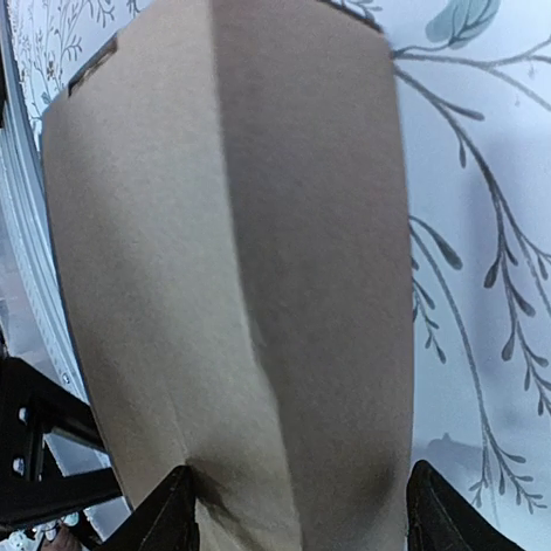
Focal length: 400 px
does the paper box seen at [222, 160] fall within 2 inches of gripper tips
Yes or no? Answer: no
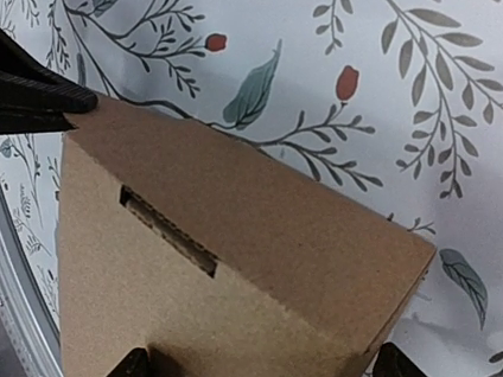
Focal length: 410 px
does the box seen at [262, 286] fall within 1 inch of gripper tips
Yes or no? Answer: no
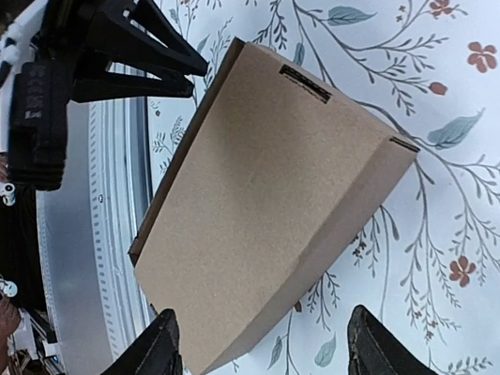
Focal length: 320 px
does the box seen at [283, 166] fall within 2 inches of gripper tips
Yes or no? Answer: no
